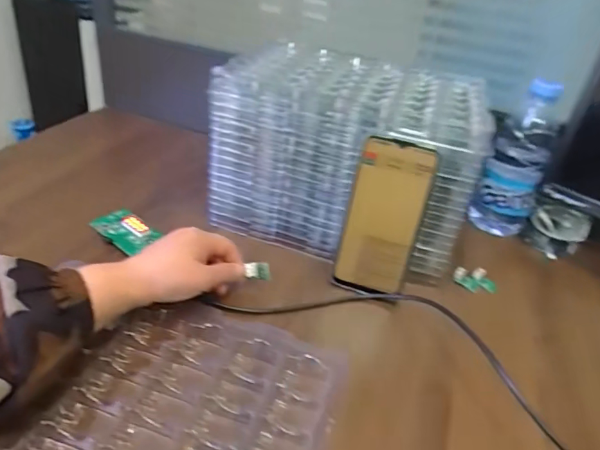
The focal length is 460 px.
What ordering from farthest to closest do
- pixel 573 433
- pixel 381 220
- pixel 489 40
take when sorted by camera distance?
pixel 489 40 → pixel 381 220 → pixel 573 433

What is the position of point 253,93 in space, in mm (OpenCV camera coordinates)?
(-47, -132, 461)

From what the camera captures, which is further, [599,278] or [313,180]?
[599,278]

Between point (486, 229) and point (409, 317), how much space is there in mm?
245

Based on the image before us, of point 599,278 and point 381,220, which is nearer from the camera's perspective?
point 381,220

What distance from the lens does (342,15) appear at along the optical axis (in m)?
0.68

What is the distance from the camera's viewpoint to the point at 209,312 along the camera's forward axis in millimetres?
417

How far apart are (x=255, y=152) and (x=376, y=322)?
0.22 m

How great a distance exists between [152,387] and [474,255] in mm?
390

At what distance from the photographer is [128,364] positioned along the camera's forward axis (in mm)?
371

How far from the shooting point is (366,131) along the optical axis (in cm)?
43.4

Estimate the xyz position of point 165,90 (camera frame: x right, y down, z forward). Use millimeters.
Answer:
(-269, -268, 917)

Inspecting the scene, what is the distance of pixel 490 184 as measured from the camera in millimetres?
584

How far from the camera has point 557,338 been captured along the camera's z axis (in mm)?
465

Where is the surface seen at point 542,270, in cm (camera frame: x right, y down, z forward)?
(29.5, 5.5, 55.9)

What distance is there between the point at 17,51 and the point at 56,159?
1.31m

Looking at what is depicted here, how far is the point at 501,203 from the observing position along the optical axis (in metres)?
0.59

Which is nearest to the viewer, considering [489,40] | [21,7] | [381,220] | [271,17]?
[381,220]

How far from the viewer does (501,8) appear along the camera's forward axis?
531mm

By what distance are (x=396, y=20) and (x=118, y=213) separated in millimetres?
445

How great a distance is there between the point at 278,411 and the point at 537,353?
0.854 feet

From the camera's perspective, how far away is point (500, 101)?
2.105 ft

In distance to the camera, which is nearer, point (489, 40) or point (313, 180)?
point (313, 180)
